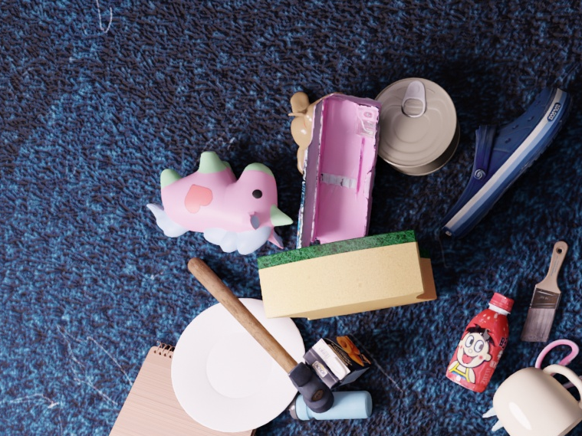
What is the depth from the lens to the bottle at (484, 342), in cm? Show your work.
Edge pixels: (505, 296), (462, 386)
True size across the line of sight ~ 14.0 cm
Size in the image = sqrt((505 - 462)**2 + (386 - 296)**2) = 100 px
Focal length ~ 700 px
Depth = focal length * true size / size in the image = 700 * 14.0 / 100 = 98.0 cm
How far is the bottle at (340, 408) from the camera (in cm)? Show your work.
Edge pixels: (288, 407), (372, 405)
True size across the line of sight ~ 12.4 cm
Size in the image = sqrt((372 - 288)**2 + (407 - 405)**2) = 84 px
Depth = focal length * true size / size in the image = 700 * 12.4 / 84 = 103.3 cm
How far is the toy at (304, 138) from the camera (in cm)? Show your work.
Edge pixels: (328, 95), (303, 175)
True size across the line of sight ~ 12.4 cm
Size in the image = sqrt((328 - 303)**2 + (175 - 95)**2) = 84 px
Depth = focal length * true size / size in the image = 700 * 12.4 / 84 = 103.3 cm
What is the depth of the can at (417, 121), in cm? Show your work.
Edge pixels: (417, 77), (417, 175)
True size across the line of sight ~ 14.2 cm
Size in the image = 175 - 77 = 98 px
Depth = focal length * true size / size in the image = 700 * 14.2 / 98 = 101.4 cm
